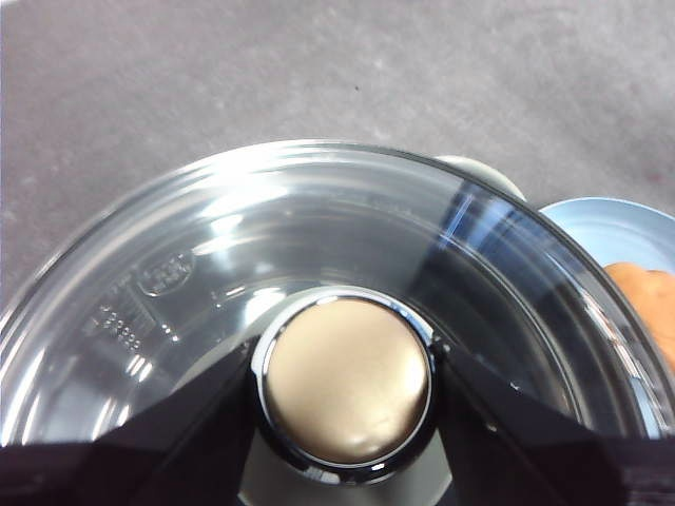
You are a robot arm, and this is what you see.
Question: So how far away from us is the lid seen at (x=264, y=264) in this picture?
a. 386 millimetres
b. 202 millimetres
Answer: b

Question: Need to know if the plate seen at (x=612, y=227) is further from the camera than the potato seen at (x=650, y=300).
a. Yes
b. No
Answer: a

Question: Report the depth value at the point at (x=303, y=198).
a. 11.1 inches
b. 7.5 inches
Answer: b

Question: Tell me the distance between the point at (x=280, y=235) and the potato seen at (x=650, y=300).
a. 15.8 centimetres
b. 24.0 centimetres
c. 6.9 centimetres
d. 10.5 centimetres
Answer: b

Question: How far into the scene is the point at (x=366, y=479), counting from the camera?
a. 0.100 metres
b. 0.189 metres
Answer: a

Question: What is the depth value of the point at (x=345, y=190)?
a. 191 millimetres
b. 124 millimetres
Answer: a

